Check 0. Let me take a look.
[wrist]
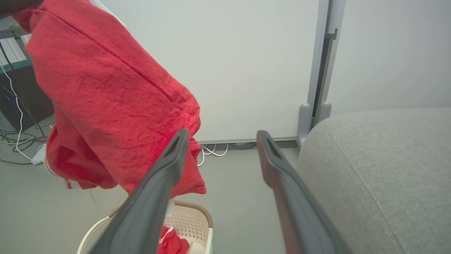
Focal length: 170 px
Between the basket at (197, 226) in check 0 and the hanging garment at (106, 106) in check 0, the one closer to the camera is the hanging garment.
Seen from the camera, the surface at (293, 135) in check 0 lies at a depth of 77 cm.
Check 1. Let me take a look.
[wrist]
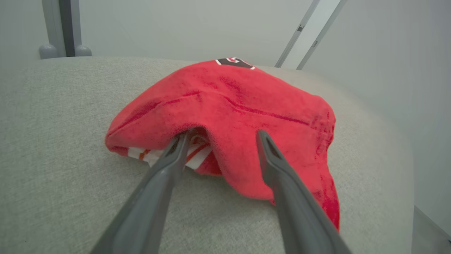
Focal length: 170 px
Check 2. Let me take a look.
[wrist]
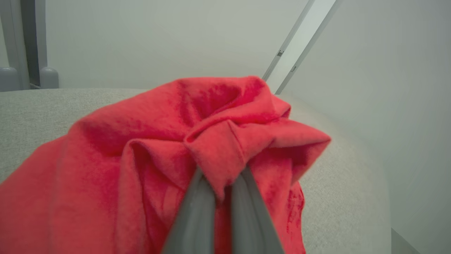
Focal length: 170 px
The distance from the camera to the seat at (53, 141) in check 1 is 15 cm.
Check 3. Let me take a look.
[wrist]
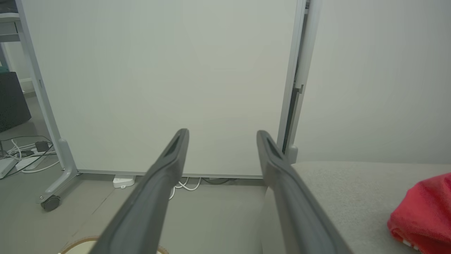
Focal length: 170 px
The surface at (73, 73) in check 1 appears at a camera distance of 22 cm.
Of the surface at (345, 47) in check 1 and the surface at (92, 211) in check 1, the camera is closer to the surface at (92, 211) in check 1.
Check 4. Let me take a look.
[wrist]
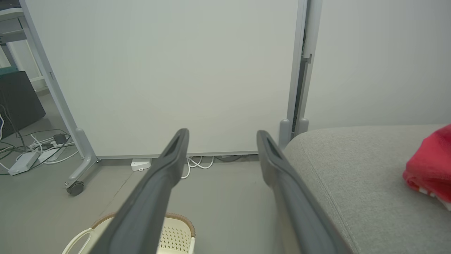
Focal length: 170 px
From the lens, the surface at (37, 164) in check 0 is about 95 cm away.
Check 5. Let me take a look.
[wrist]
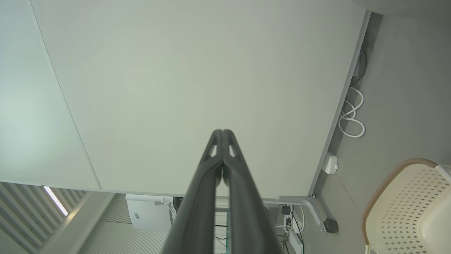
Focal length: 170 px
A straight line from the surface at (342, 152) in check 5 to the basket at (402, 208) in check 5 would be 38 cm long.
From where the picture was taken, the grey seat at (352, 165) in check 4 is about 31 cm away.
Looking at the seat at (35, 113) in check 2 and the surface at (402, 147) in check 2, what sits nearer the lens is the seat at (35, 113) in check 2.
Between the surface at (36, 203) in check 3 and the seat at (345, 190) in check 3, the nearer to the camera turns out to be the seat at (345, 190) in check 3.
